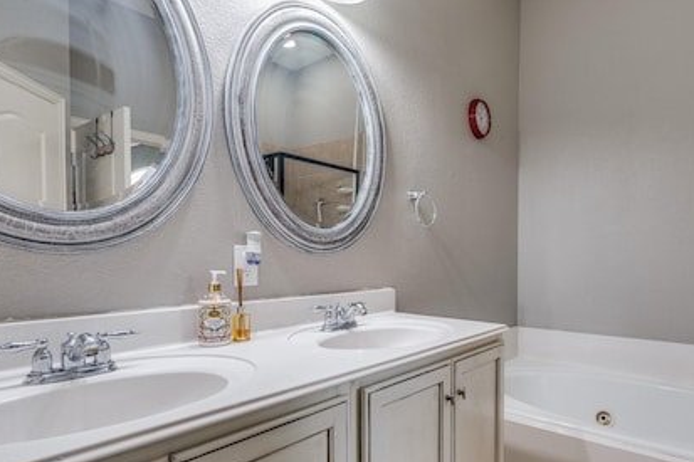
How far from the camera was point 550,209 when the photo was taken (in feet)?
8.04

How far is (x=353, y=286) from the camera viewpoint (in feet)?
5.10

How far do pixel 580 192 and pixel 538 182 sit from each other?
26cm

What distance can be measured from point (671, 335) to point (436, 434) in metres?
1.73

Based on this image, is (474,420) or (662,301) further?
(662,301)

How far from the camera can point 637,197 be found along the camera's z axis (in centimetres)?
213

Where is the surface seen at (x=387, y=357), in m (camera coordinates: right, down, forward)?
(0.10, 0.29, 0.91)

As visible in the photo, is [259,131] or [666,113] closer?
[259,131]

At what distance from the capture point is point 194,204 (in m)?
1.18

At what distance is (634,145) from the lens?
2159 millimetres

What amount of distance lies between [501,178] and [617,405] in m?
1.40

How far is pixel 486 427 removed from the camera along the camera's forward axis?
47.1 inches

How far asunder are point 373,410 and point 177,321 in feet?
1.79

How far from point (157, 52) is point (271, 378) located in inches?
35.0

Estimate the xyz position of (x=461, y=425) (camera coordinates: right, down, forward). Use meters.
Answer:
(0.33, 0.56, 1.10)

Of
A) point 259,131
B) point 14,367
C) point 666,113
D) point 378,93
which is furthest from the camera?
point 666,113

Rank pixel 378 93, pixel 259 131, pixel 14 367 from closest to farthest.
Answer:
1. pixel 14 367
2. pixel 259 131
3. pixel 378 93

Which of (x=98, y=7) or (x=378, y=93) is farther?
(x=378, y=93)

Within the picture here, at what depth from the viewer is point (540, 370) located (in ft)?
7.15

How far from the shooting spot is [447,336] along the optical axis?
1.11 metres

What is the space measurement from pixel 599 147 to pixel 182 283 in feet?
7.50

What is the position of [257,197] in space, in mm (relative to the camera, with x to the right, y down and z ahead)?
(-257, -91, 1309)

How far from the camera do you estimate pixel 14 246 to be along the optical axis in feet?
3.01
